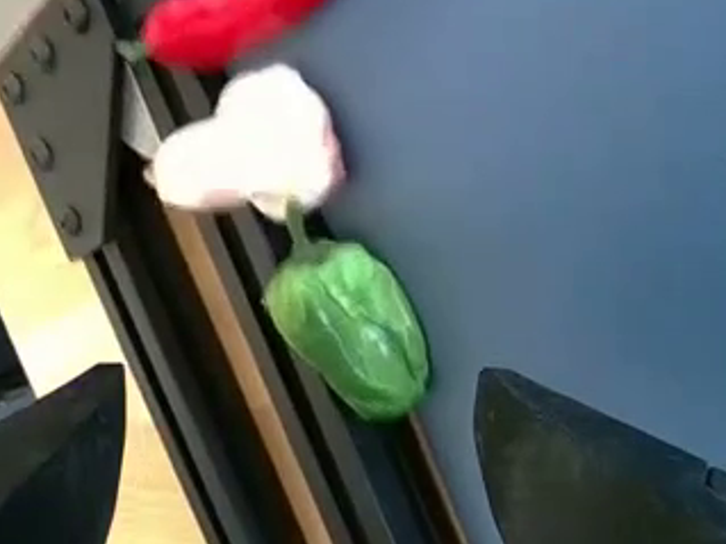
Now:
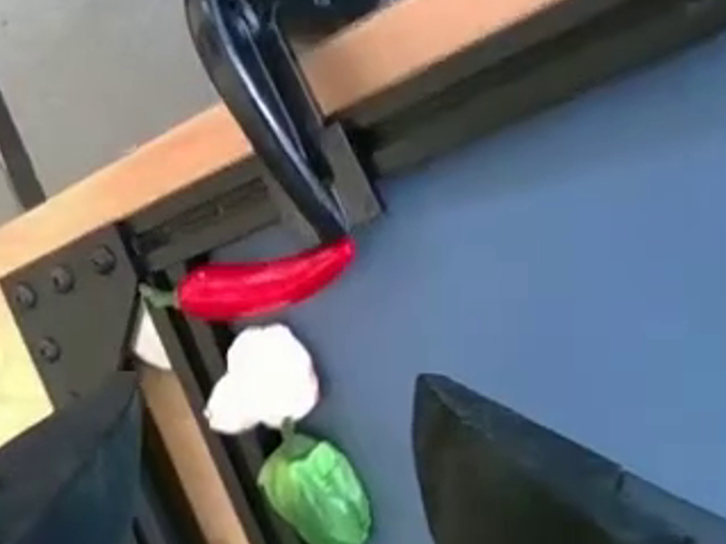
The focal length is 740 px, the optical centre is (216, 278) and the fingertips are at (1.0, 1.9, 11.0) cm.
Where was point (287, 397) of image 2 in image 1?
[287, 164]
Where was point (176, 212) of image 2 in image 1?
out of view
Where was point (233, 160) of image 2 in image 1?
out of view
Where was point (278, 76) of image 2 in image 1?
out of view
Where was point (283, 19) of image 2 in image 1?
out of view
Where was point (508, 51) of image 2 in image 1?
out of view
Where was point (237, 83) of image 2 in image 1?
out of view
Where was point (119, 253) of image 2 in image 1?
[92, 1]
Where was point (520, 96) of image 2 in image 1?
out of view
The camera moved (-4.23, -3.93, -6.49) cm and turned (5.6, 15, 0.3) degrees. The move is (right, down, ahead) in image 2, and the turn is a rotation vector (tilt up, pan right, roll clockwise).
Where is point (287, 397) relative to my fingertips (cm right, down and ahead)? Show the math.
In image 1: (287, 164)
Lens distortion: small
Without the rotation = (287, 164) rotated by (-5.6, -15, -0.3) degrees = (92, 237)
Disparity in x = 92 - 287 = -195 px
Pixels from centre = 92 - 216 = -124 px
Depth = (focal length × move right - pixels from centre × move ahead) / disparity = (740 × (-4.23) - (-124) × (-6.49)) / (-195) = (-3130.2 - 804.76) / (-195) = -3934.96 / (-195) = 20.2 cm
Right of the camera = (x - centre x) × depth / focal length = (287 - 216) × 20.2 / 740 = 1.9 cm
Down from the camera = (y - centre y) × depth / focal length = (397 - 278) × 20.2 / 740 = 3.2 cm
From the fingertips = (right, down, depth) - fingertips = (1.9, 3.2, 20.2) - (1.0, 1.9, 11.0) = (0.9, 1.3, 9.2) cm
Would the fingertips close on that exact spot? no
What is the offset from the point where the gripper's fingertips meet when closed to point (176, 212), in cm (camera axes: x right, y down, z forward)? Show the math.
In image 1: out of view, so can't triangulate
Estimated depth ≈ 21.5 cm
Right of the camera = (x - centre x) × depth / focal length = (176 - 216) × 21.5 / 740 = -1.2 cm
Down from the camera = (y - centre y) × depth / focal length = (212 - 278) × 21.5 / 740 = -1.9 cm
From the fingertips = (right, down, depth) - fingertips = (-1.2, -1.9, 21.5) - (1.0, 1.9, 11.0) = (-2.2, -3.8, 10.5) cm
Would the fingertips close on that exact spot? no
